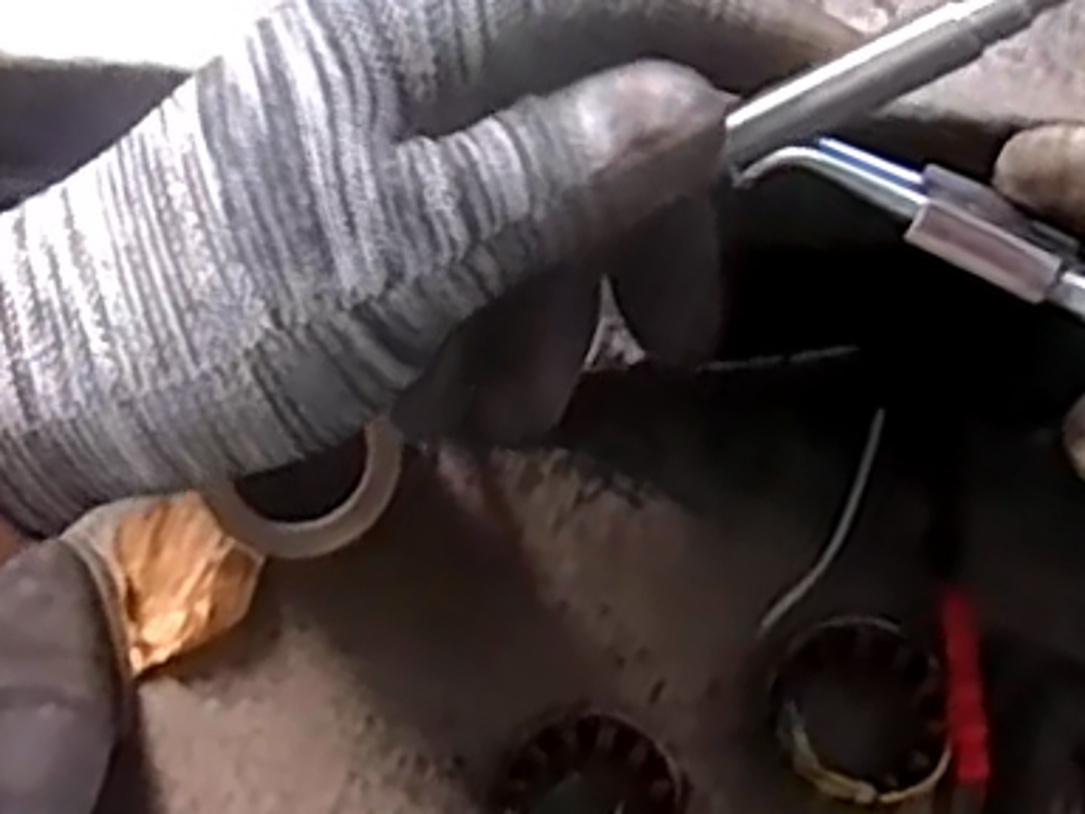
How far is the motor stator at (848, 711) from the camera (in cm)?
77.4
